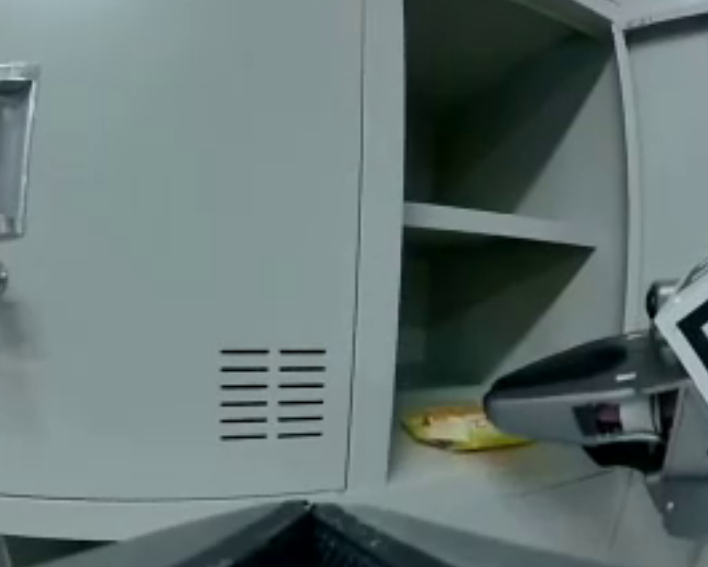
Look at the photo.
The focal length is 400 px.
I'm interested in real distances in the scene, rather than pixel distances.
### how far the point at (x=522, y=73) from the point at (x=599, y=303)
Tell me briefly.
Roughly 31.8 cm in a straight line.

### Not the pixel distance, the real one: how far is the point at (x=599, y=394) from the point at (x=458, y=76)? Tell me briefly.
Roughly 48.1 cm in a straight line.

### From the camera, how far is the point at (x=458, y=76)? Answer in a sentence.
The point at (x=458, y=76) sits about 52.9 cm away.

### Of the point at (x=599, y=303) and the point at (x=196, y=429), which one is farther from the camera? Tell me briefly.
Farther: the point at (x=599, y=303)

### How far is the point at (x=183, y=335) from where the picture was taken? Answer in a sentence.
It's roughly 21.8 cm from the lens.

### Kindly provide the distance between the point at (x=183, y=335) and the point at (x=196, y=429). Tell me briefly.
Approximately 5.9 cm.

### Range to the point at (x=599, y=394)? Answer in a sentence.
The depth is 19.5 cm.

